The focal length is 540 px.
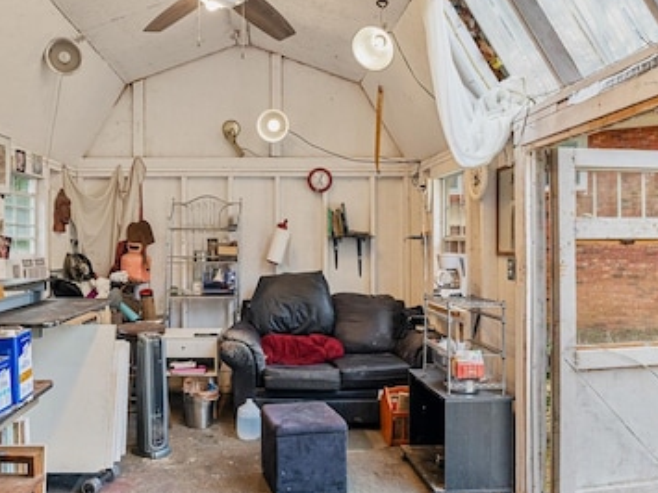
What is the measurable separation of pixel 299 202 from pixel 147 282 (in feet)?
5.30

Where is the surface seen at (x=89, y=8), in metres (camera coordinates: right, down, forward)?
(-1.52, -1.50, 3.26)

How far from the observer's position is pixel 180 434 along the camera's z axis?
12.6 ft

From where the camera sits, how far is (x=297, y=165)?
5101 millimetres

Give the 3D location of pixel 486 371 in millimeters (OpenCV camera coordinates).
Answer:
(937, 767, 3445)

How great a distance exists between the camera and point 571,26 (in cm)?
258

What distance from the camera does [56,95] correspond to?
12.3 feet

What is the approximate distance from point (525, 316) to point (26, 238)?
3659 millimetres

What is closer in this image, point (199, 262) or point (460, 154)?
point (460, 154)

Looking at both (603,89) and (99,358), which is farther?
(99,358)

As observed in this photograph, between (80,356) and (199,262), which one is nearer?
(80,356)

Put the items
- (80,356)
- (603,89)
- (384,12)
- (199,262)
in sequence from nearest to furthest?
(603,89) < (80,356) < (384,12) < (199,262)

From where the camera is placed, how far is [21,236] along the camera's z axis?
4013 millimetres

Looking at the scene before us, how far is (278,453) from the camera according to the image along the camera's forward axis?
2.94 m

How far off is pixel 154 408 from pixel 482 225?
242 centimetres

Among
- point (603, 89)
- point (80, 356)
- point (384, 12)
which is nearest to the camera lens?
point (603, 89)

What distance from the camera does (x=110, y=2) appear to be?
10.8 ft

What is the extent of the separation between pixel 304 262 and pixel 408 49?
227cm

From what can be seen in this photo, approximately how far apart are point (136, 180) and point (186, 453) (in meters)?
2.53

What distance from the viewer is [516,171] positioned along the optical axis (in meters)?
3.06

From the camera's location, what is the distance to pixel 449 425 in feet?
9.88

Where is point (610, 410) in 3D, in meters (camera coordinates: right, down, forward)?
(1.48, 0.88, 3.10)

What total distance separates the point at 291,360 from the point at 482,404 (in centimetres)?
164
